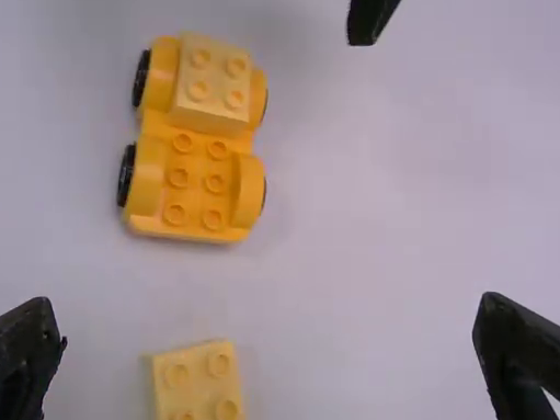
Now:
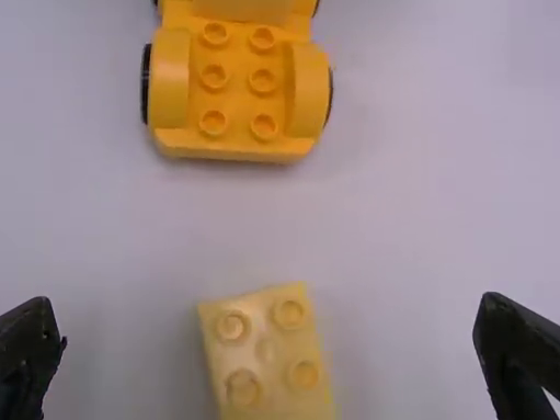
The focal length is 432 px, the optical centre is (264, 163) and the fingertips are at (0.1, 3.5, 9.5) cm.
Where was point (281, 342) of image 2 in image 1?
[211, 386]
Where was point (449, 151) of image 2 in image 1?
[347, 239]
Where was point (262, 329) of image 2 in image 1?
[198, 375]
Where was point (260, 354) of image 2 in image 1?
[195, 395]
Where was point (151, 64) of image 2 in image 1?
[135, 165]
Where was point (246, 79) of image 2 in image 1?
[203, 181]
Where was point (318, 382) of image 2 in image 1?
[237, 416]
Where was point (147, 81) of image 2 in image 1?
[129, 177]
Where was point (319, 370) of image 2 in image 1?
[238, 407]
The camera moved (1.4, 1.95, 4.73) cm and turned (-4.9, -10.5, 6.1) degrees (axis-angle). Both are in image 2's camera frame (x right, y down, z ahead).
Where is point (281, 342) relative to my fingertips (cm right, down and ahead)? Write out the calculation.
Match in image 1: (211, 386)
Lens distortion: small
Corrected for the turn = (211, 386) rotated by (4.9, 10.5, -6.1) degrees = (312, 341)
Parallax in x = 312 - 281 = 31 px
Pixels from centre = 312 - 264 = 48 px
Depth = (focal length * move right - pixels from centre * move ahead) / parallax = (432 * 1.4 - 48 * 4.73) / 31 = (604.8 - 227.04) / 31 = 377.76 / 31 = 12.2 cm
Right of the camera = (x - centre x) * depth / focal length = (281 - 264) * 12.2 / 432 = 0.5 cm
Down from the camera = (y - centre y) * depth / focal length = (342 - 163) * 12.2 / 432 = 5.1 cm
From the fingertips = (right, down, depth) - fingertips = (0.5, 5.1, 12.2) - (0.1, 3.5, 9.5) = (0.4, 1.6, 2.7) cm
Is that point where the fingertips would close? no
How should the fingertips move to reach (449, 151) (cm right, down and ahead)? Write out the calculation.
Match in image 1: (347, 239)
Lens distortion: small
Corrected for the turn = (347, 239) rotated by (4.9, 10.5, -6.1) degrees = (438, 191)
Parallax in y = 191 - 151 = 40 px
Pixels from centre = 191 - 163 = 28 px
Depth = (focal length * move down - pixels from centre * move ahead) / parallax = (432 * 1.95 - 28 * 4.73) / 40 = (842.4 - 132.44) / 40 = 709.96 / 40 = 17.7 cm
Right of the camera = (x - centre x) * depth / focal length = (449 - 264) * 17.7 / 432 = 7.6 cm
Down from the camera = (y - centre y) * depth / focal length = (151 - 163) * 17.7 / 432 = -0.5 cm
From the fingertips = (right, down, depth) - fingertips = (7.6, -0.5, 17.7) - (0.1, 3.5, 9.5) = (7.5, -4.0, 8.2) cm
Is that point where the fingertips would close? no
